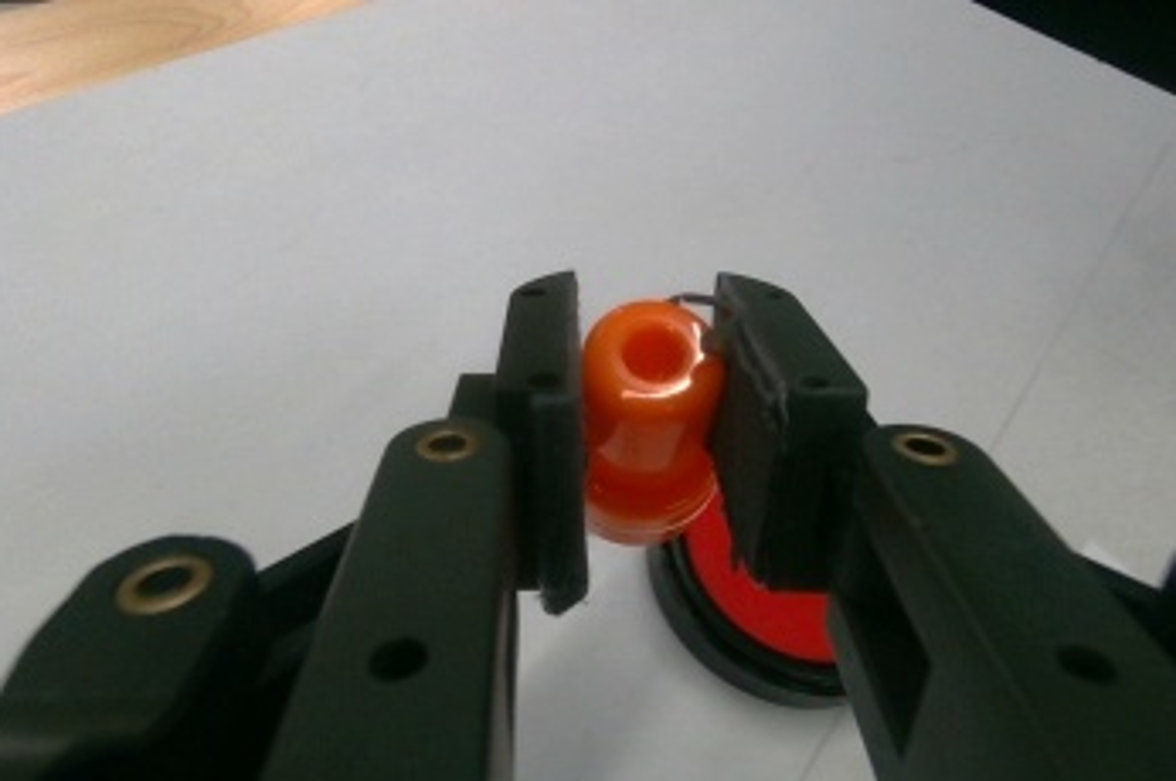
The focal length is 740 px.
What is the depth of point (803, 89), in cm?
32.6
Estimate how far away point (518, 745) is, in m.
0.146
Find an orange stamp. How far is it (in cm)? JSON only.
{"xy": [647, 415], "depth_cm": 9.9}
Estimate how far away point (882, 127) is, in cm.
31.9
